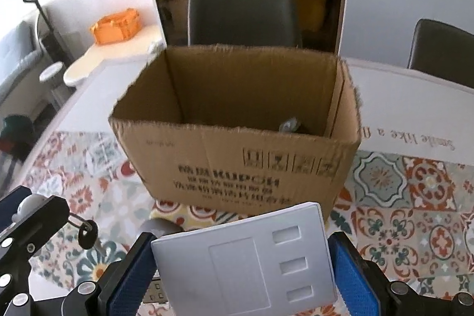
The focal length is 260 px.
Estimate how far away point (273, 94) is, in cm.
33.3
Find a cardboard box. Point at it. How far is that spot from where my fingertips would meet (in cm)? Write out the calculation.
Where the fingertips would meet: at (245, 239), depth ≈ 12.9 cm
Cardboard box: at (217, 100), depth ≈ 36.3 cm
Ahead = object depth - fingertip depth = 36.3 - 12.9 = 23.4 cm
Right of the fingertips ≈ -3.9 cm
Down from the fingertips ≈ -13.5 cm
Total distance = sqrt(ahead^2 + right^2 + down^2) = sqrt(23.4^2 + (-3.9)^2 + (-13.5)^2) = 27.3 cm
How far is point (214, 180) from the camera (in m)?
0.263
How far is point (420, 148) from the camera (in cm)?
36.9
